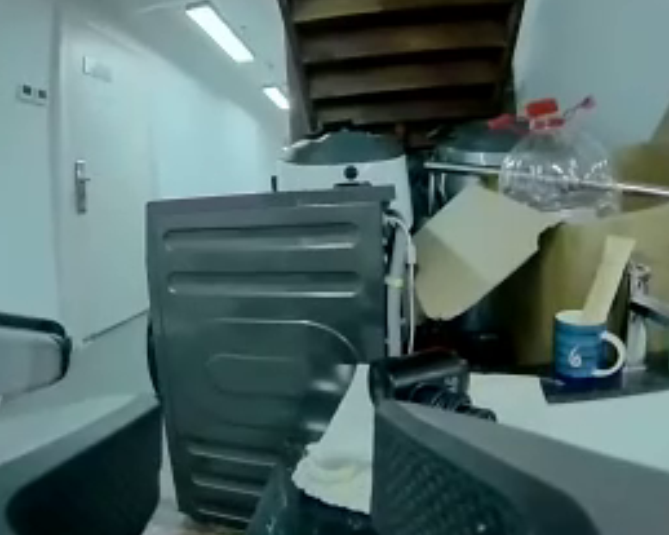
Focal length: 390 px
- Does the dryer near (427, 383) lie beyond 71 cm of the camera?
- no
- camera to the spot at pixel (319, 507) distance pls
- around 33.1 cm
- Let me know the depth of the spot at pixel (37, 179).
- around 166.2 cm
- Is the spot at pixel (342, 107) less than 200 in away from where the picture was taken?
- yes
